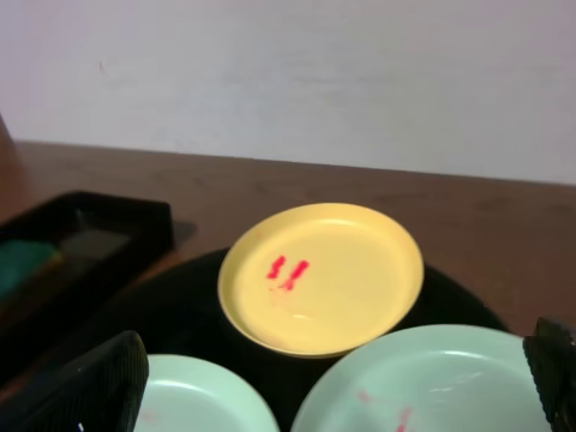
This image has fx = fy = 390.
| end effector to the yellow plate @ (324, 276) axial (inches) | 9.4 |
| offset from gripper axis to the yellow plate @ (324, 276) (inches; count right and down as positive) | -0.1, 5.3 |
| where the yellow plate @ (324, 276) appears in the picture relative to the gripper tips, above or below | above |
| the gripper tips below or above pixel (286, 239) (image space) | below |
